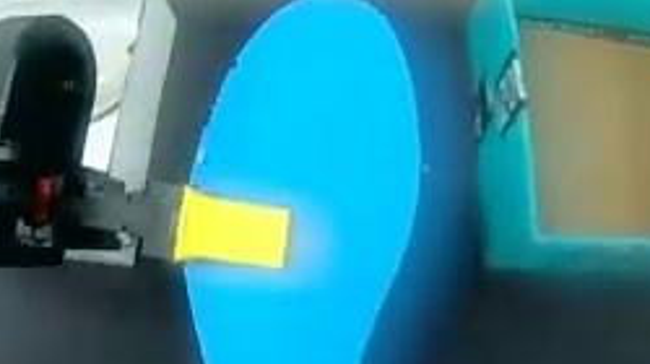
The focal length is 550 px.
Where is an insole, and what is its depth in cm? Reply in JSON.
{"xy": [310, 133], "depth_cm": 20.7}
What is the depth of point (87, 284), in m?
0.54
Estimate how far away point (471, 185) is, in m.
0.56
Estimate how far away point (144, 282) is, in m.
0.54
